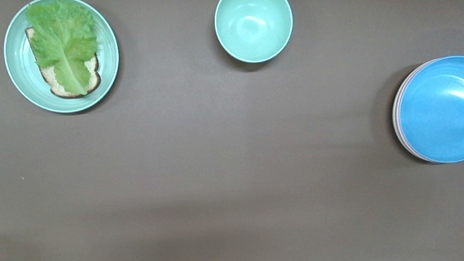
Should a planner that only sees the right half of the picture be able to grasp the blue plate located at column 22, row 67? No
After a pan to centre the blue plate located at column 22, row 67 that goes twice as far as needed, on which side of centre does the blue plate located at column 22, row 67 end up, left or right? Right
